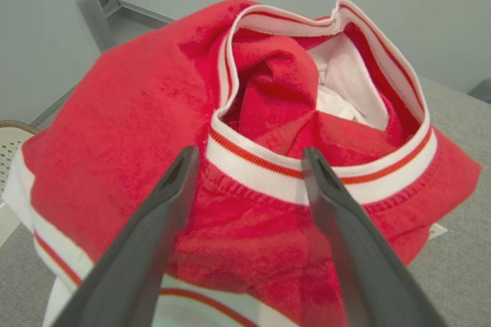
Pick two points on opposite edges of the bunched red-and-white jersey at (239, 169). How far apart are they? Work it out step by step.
True size ≈ 25.9 cm
Endpoints: (10, 169), (480, 169)
Size in pixels = 480 - 10 = 470 px
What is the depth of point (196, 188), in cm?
10.0
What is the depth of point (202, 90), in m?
0.12
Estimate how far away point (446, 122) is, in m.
0.24
